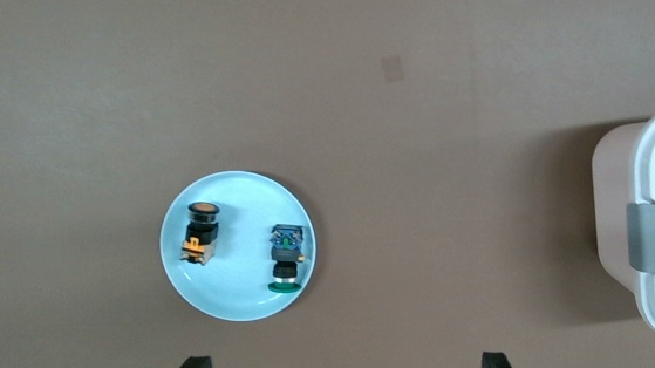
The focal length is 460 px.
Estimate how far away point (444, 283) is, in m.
0.574
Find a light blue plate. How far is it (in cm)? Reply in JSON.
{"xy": [227, 288], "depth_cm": 56.8}
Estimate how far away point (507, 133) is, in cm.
55.0
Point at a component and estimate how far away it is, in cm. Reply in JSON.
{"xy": [199, 245], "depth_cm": 52.4}
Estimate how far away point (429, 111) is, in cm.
54.4
